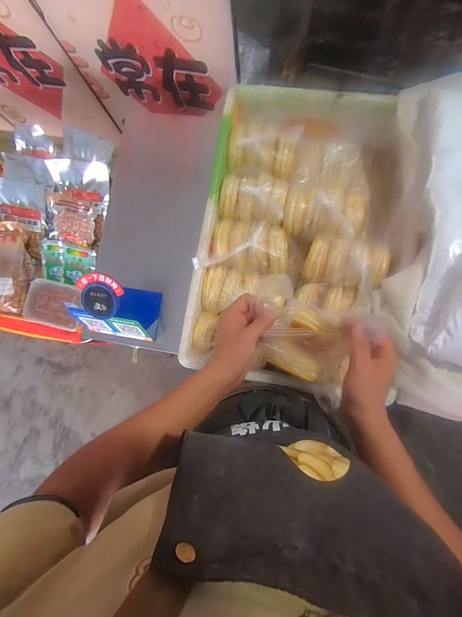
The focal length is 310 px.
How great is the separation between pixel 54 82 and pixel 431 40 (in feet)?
4.221

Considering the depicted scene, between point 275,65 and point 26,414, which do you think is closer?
point 275,65

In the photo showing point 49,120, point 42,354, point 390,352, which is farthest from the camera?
point 42,354

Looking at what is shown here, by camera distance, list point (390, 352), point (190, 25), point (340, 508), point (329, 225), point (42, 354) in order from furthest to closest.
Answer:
point (42, 354)
point (190, 25)
point (329, 225)
point (390, 352)
point (340, 508)

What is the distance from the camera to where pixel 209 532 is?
8.80 inches

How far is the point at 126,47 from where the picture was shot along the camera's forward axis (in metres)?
0.794

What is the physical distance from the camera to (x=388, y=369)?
0.418 m

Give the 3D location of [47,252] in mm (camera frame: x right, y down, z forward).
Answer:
(-525, -160, 876)

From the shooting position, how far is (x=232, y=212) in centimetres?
65.5

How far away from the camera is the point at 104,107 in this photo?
3.480 ft

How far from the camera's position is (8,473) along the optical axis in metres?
1.654

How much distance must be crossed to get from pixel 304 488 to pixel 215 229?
506 mm

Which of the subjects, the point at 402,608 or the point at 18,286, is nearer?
the point at 402,608

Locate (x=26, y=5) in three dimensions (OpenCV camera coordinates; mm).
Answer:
(-497, -735, 742)

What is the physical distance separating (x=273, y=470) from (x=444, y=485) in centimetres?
155.0

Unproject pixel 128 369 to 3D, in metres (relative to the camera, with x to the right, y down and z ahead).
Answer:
(-0.529, 0.314, 1.580)

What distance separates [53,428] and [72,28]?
5.473ft

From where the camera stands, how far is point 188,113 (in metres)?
0.985

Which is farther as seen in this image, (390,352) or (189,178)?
(189,178)

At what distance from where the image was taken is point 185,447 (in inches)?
10.97

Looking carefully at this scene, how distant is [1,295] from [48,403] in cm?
105.2

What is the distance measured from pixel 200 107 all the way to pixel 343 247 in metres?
0.686

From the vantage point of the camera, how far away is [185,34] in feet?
2.333
